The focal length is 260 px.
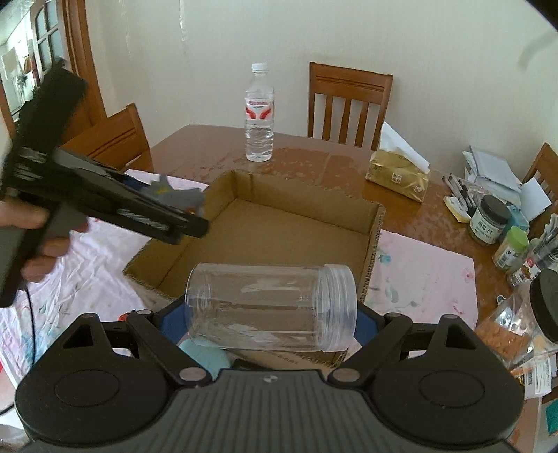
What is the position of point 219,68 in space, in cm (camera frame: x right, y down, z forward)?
(-28.2, -93.0, 116.7)

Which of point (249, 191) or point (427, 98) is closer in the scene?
point (249, 191)

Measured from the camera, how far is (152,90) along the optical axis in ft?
4.524

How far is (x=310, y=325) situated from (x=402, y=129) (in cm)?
128.9

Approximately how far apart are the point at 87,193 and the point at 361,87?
1203 mm

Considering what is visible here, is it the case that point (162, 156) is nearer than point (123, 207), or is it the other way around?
point (123, 207)

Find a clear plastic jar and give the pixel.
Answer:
(272, 307)

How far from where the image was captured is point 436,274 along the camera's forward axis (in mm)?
344

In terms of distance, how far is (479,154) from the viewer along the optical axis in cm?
89.4

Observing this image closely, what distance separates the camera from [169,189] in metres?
0.245

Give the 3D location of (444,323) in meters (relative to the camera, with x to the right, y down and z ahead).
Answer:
(0.062, 0.030, 0.074)

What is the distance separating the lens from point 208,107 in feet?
4.482

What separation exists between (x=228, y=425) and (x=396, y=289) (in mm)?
346

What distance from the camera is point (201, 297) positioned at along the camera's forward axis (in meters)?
0.118

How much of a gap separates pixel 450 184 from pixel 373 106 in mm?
713

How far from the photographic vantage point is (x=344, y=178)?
524 millimetres

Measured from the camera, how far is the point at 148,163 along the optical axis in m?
0.593

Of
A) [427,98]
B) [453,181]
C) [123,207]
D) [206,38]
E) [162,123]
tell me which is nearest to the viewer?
[123,207]
